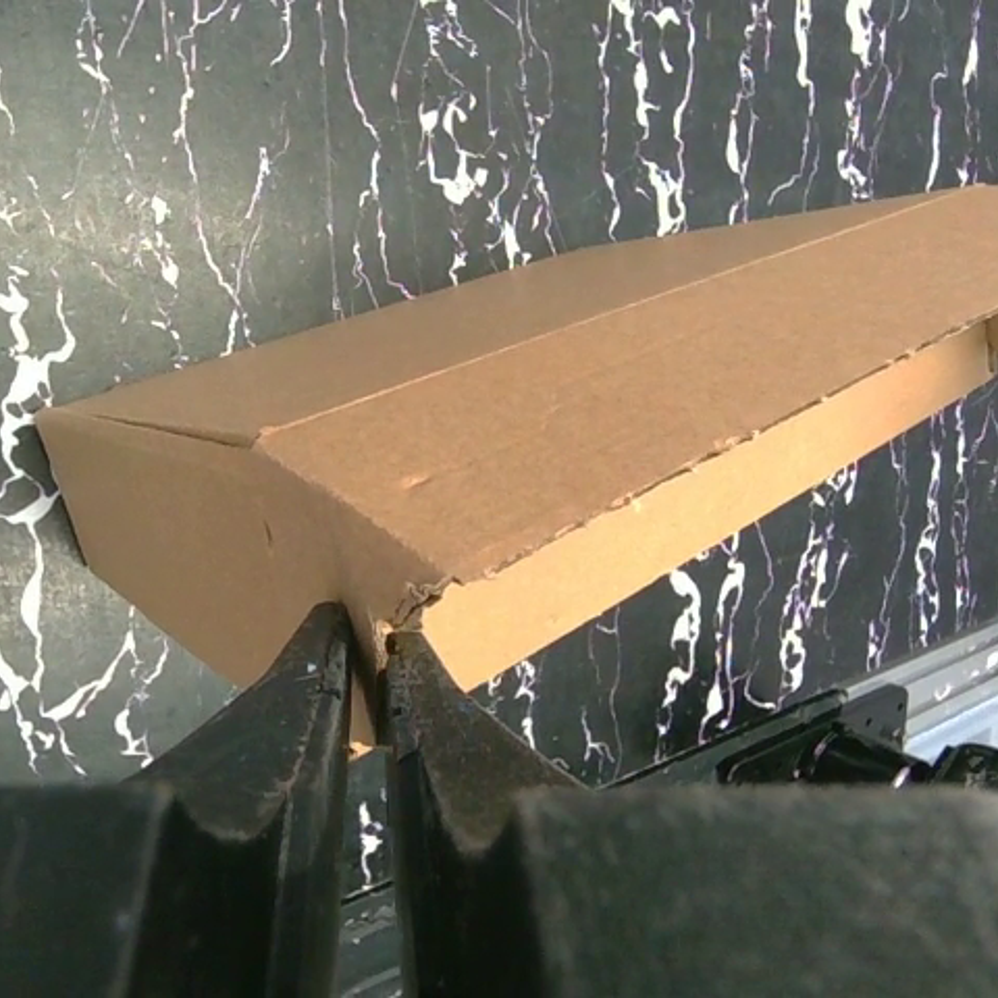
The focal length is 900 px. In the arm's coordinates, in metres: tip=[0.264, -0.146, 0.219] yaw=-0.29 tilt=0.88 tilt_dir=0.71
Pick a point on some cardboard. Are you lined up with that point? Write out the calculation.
Cardboard: at (470, 456)
Going straight down, the gripper lands at: (115, 499)
Gap right in the picture: about 0.009 m
Gap up in the picture: about 0.028 m
Picture right, in the arm's axes = (cos(yaw), sin(yaw)) = (cos(-0.29), sin(-0.29)) = (0.958, -0.286)
Picture up, in the arm's axes = (-sin(yaw), cos(yaw)) = (0.286, 0.958)
Move = gap right * picture right + gap up * picture up = 0.009 * (0.958, -0.286) + 0.028 * (0.286, 0.958) = (0.017, 0.024) m
Target = tip + move = (0.264, -0.146) + (0.017, 0.024) = (0.281, -0.122) m
Distance to move = sqrt(0.017^2 + 0.024^2) = 0.029 m
Lined up (within 0.02 m)? 0.029 >= 0.02, so no
